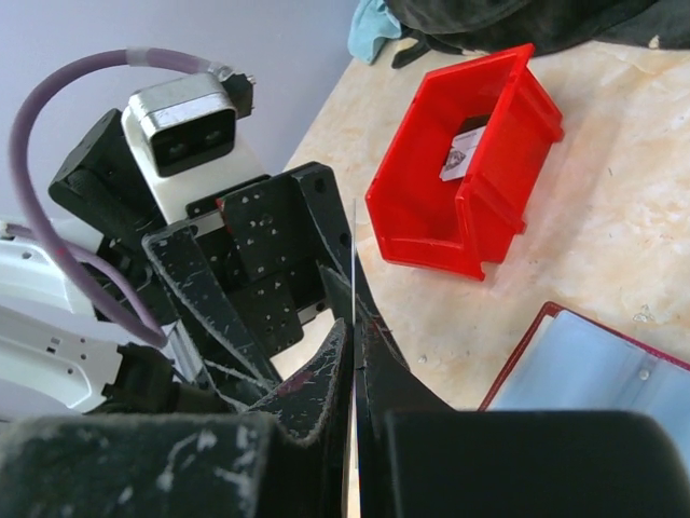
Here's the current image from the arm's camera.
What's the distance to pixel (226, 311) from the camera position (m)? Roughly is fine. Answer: 0.23 metres
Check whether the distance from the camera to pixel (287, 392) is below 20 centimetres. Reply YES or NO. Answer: YES
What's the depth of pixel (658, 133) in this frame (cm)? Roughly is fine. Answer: 32 centimetres
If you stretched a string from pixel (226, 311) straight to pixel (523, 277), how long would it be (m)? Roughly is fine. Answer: 0.23 metres
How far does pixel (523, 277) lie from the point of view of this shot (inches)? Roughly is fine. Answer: 14 inches
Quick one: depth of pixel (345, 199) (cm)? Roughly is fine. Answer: 61 centimetres
